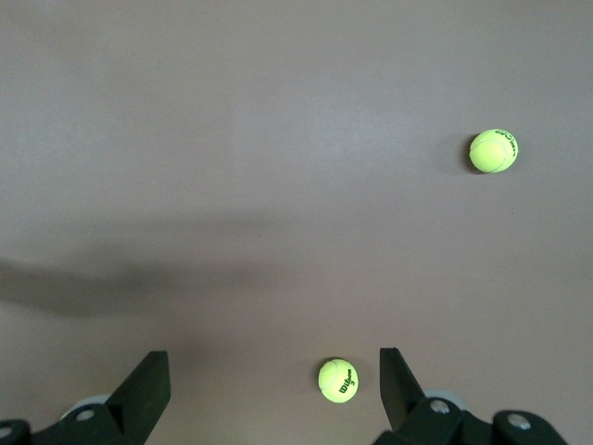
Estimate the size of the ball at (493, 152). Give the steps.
True size: about 6.5 cm
Edges: (493, 129), (493, 171)
Size in the image = 171 - 129 = 42 px
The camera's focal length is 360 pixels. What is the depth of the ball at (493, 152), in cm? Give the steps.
Distance = focal length * true size / size in the image = 360 * 6.5 / 42 = 55.7 cm
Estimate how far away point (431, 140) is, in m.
0.585
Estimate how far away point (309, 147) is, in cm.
58.4
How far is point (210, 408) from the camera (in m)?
0.660
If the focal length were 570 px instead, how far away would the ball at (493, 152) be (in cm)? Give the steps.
Distance = focal length * true size / size in the image = 570 * 6.5 / 42 = 88.2 cm
